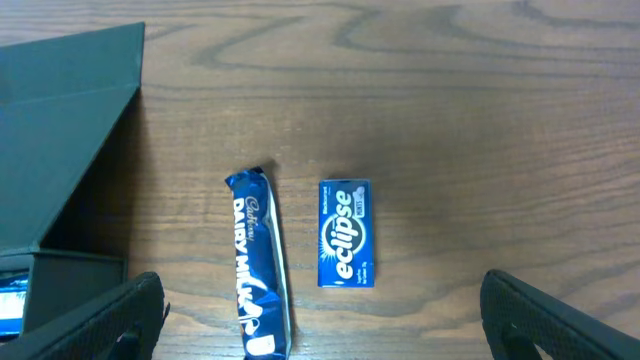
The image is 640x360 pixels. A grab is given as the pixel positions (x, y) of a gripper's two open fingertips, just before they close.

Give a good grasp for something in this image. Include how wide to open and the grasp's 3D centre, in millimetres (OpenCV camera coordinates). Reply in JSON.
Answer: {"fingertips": [[306, 234], [385, 233]], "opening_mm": 61, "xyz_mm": [22, 42, 248]}

